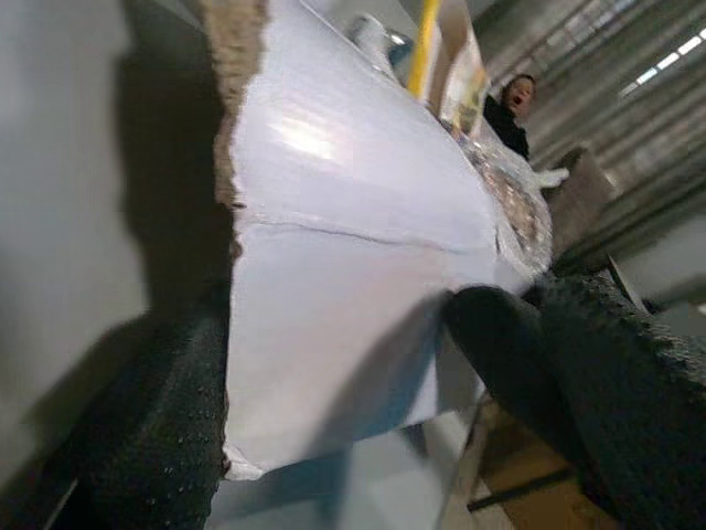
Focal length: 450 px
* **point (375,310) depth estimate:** 9.9 cm
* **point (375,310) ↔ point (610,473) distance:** 5.1 cm
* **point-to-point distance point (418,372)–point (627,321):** 5.3 cm
